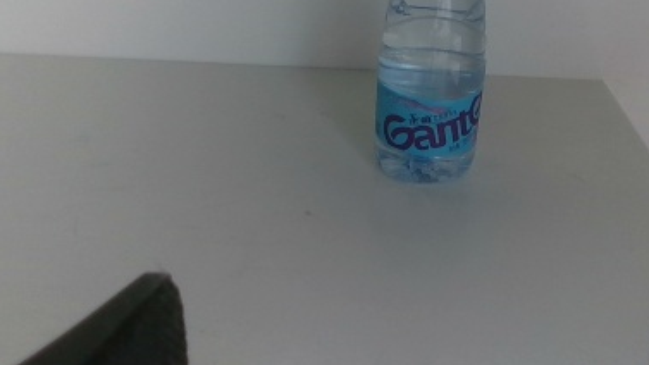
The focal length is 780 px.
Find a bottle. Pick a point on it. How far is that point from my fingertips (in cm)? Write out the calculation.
Where the fingertips would meet: pixel (426, 323), depth ≈ 11.9 cm
Bottle: pixel (431, 66), depth ≈ 47.3 cm
Forward = object depth - fingertip depth = 47.3 - 11.9 = 35.4 cm
Right of the fingertips ≈ 2.3 cm
Down from the fingertips ≈ -6.2 cm
Total distance = √(forward² + right² + down²) = √(35.4² + 2.3² + (-6.2)²) = 36.0 cm
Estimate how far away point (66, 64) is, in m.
0.63
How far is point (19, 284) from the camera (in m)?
0.39
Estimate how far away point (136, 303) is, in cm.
10.2
